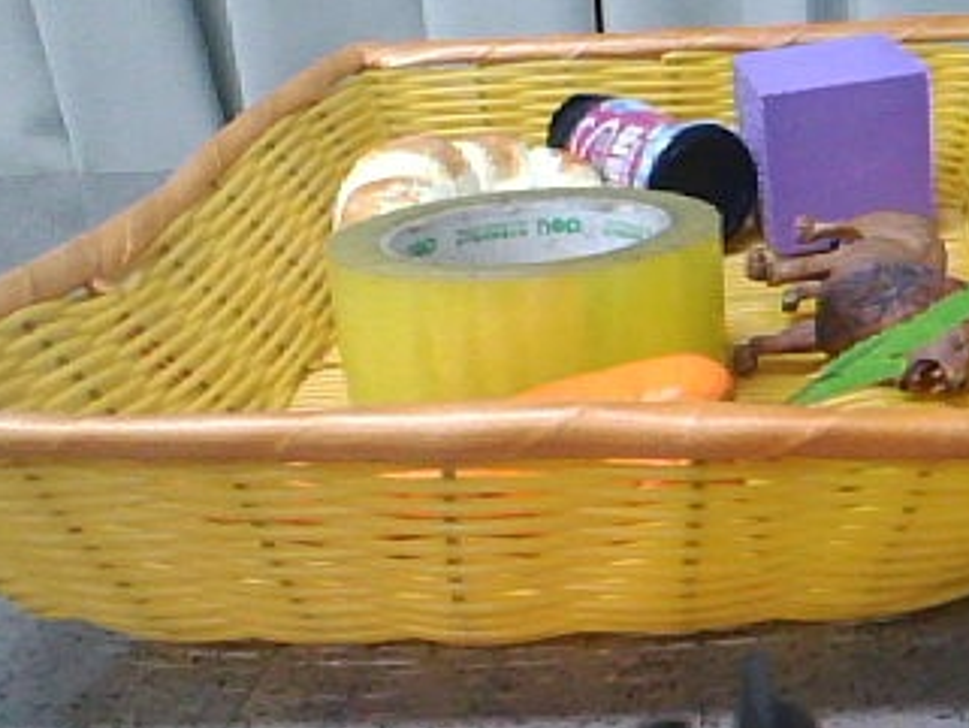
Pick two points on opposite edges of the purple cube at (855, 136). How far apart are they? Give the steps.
True span ≈ 6.4 cm
Opposite edges: (752, 155), (933, 123)
Apparent span = √((933 - 752)² + (155 - 123)²) = 184 px
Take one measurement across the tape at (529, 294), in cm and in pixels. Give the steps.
True span ≈ 10.3 cm
Opposite edges: (335, 317), (721, 262)
Apparent span = √((721 - 335)² + (317 - 262)²) = 390 px
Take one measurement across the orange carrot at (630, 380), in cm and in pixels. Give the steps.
True span ≈ 3.9 cm
Opposite edges: (553, 382), (731, 378)
Apparent span = √((731 - 553)² + (382 - 378)²) = 178 px
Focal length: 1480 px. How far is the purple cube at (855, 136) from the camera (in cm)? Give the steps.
Distance from the camera = focal length × true span / apparent span = 1480 × 6.4 / 184 = 51.5 cm
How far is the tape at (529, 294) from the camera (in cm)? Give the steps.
Distance from the camera = focal length × true span / apparent span = 1480 × 10.3 / 390 = 39.1 cm
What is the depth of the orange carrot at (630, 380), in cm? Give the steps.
Distance from the camera = focal length × true span / apparent span = 1480 × 3.9 / 178 = 32.4 cm
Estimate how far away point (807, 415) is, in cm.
26.5
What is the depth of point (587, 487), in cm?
27.7
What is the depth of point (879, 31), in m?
0.598
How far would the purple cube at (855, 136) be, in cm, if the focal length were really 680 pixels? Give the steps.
Distance from the camera = focal length × true span / apparent span = 680 × 6.4 / 184 = 23.7 cm
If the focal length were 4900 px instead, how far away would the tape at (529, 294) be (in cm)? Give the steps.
Distance from the camera = focal length × true span / apparent span = 4900 × 10.3 / 390 = 129.4 cm
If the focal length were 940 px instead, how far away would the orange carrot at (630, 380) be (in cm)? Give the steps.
Distance from the camera = focal length × true span / apparent span = 940 × 3.9 / 178 = 20.6 cm
